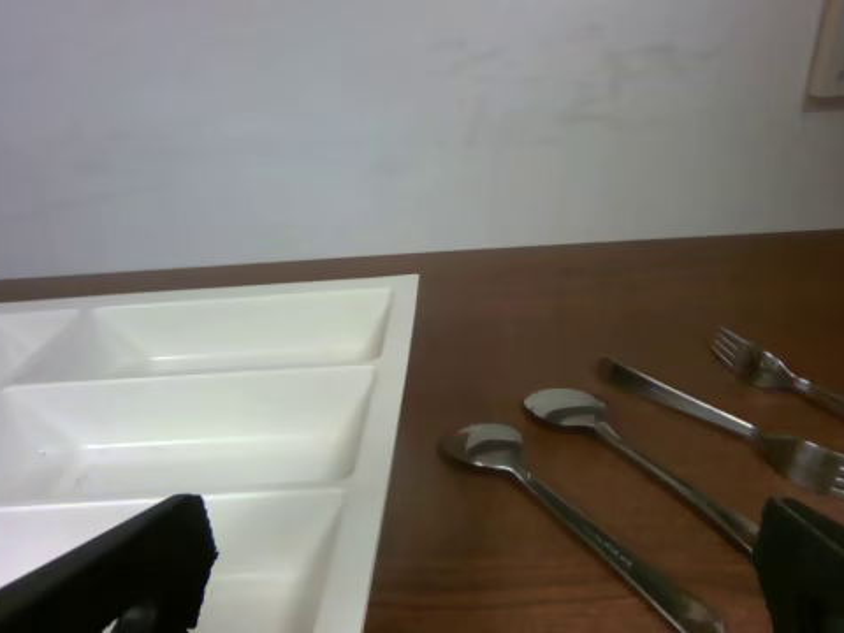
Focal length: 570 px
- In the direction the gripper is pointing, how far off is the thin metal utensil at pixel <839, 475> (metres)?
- 0.178 metres.
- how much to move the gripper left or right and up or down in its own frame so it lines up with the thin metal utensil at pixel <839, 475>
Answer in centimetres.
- 20.0 centimetres right / 14.0 centimetres down.
